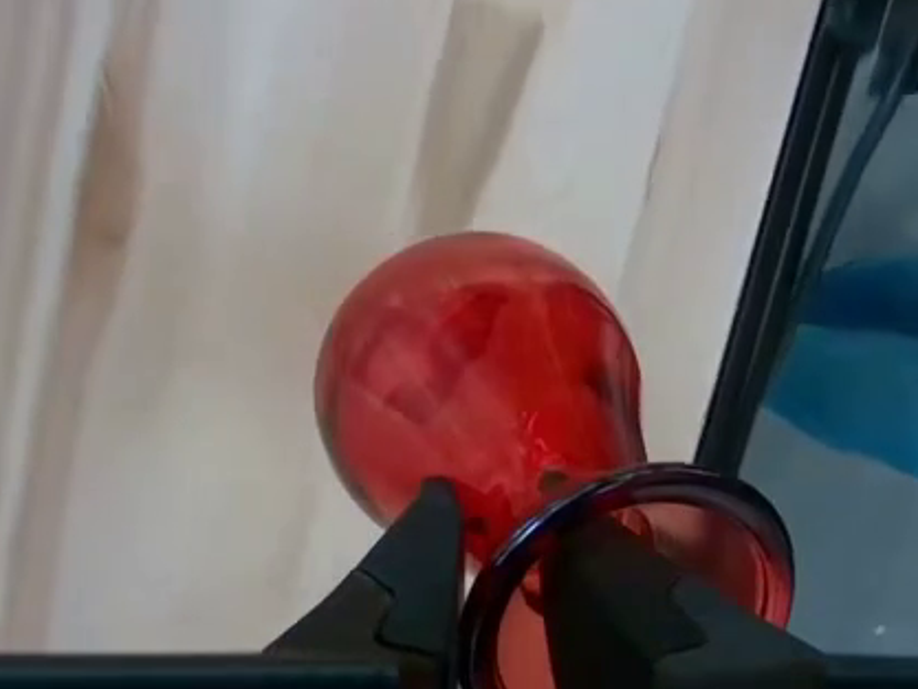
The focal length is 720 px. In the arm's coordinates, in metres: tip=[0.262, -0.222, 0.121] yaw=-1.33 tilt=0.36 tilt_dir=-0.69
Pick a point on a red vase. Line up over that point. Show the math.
Red vase: at (478, 364)
Spot straight below the gripper: (508, 515)
Gap right in the image: about 0.001 m
Gap up in the image: about 0.021 m
Image right, in the arm's axes = (cos(yaw), sin(yaw)) = (cos(-1.33), sin(-1.33)) = (0.238, -0.971)
Image up, in the arm's axes = (-sin(yaw), cos(yaw)) = (0.971, 0.238)
Move = gap right * image right + gap up * image up = 0.001 * (0.238, -0.971) + 0.021 * (0.971, 0.238) = (0.021, 0.004) m
Goal = tip + move = (0.262, -0.222) + (0.021, 0.004) = (0.283, -0.218) m
Distance to move = sqrt(0.021^2 + 0.004^2) = 0.021 m
Lined up before the move (within 0.02 m)? 0.021 >= 0.02, so no
